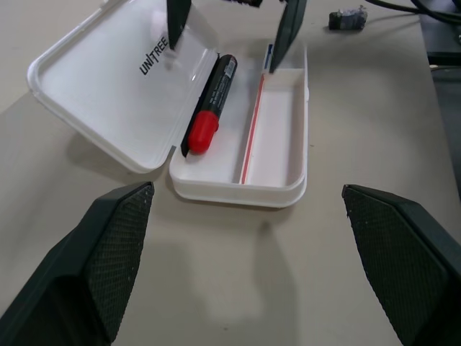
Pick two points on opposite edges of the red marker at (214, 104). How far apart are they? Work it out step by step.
Actual span ~ 1.6 cm
Edges: (204, 100), (222, 107)
Span in pixels = sqrt((222 - 204)**2 + (107 - 100)**2) = 19 px
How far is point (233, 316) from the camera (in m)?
0.146
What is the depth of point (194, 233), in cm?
17.8
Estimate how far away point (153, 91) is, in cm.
21.4
